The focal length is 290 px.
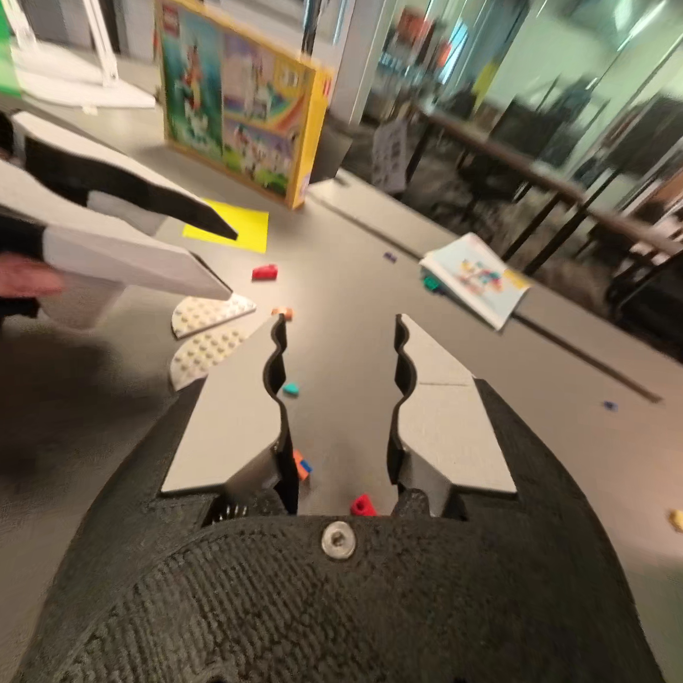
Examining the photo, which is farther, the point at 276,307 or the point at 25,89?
the point at 25,89

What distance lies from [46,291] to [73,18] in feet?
9.410

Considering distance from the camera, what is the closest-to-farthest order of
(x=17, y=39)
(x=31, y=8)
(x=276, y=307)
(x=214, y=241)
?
(x=276, y=307) → (x=214, y=241) → (x=17, y=39) → (x=31, y=8)

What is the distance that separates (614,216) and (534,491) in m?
2.426

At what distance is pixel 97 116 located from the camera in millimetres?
375

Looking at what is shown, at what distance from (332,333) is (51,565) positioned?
19.7cm

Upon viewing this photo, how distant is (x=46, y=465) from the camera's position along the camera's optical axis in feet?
0.426

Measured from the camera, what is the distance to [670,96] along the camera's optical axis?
128.1 centimetres

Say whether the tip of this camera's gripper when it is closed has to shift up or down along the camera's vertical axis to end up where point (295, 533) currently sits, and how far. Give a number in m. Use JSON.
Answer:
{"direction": "down", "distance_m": 0.048}

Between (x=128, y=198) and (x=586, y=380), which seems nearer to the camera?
(x=128, y=198)

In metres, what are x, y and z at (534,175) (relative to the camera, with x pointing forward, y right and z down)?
(1.677, 1.129, -0.969)

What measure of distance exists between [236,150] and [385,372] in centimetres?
33.4

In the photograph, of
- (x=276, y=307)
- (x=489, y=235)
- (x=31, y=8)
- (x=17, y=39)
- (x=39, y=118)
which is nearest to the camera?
(x=39, y=118)

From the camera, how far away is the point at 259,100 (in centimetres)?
31.5

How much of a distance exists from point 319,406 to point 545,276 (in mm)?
3244

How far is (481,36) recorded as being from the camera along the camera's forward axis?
451.1 centimetres

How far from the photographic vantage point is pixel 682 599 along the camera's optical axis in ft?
0.615

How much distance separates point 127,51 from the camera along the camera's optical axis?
6.537ft

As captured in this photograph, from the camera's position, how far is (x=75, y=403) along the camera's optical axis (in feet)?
0.491

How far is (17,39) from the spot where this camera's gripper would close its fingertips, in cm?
69.5

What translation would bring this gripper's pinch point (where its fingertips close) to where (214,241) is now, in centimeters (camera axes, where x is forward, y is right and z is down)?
(12.8, -12.4, -8.5)

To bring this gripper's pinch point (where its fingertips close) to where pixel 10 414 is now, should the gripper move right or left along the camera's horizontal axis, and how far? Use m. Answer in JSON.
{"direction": "left", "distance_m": 0.158}

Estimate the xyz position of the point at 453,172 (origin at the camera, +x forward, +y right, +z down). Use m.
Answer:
(4.588, 1.786, -2.703)

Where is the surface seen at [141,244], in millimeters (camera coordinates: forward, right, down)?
(113, -79, -38)

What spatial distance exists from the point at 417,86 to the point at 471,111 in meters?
1.085

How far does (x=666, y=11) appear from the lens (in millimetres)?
3476

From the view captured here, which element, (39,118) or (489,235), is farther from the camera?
(489,235)
